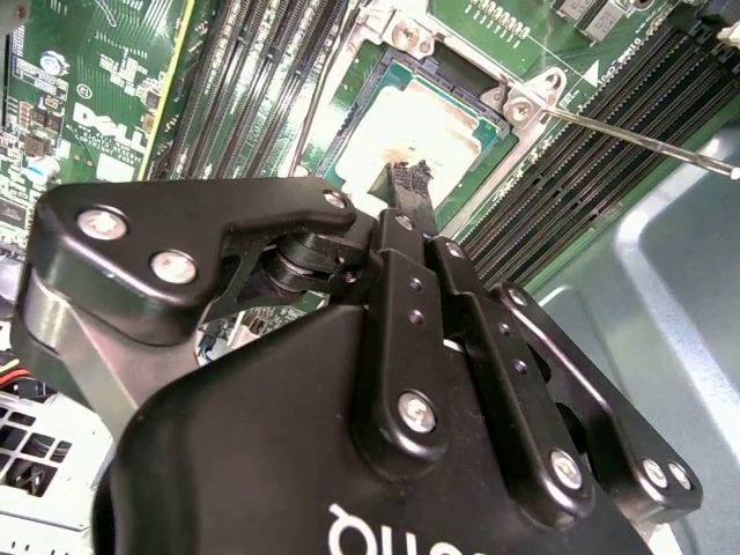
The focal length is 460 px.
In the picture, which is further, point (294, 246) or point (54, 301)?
point (294, 246)

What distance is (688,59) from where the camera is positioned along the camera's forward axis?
0.144m

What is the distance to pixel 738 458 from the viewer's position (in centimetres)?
11.9

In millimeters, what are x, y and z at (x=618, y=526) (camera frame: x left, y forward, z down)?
(-43, 78, 43)

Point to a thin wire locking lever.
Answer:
[649, 142]

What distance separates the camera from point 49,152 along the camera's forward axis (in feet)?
0.584

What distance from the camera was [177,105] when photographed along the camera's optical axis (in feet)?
0.481

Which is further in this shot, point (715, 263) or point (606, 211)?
point (606, 211)

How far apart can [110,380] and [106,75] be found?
0.136 meters

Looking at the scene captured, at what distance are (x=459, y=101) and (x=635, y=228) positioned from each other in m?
0.091

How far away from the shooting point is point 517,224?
7.49 inches

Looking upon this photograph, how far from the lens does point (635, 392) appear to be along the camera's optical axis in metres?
0.152

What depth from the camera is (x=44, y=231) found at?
6.7 cm

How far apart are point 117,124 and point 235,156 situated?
0.148 ft

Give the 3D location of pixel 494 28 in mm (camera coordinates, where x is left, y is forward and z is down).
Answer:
(-40, 143, -78)

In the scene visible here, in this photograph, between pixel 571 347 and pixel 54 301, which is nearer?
pixel 54 301

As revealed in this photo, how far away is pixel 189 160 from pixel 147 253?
0.114m

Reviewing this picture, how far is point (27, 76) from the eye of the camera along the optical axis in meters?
0.159
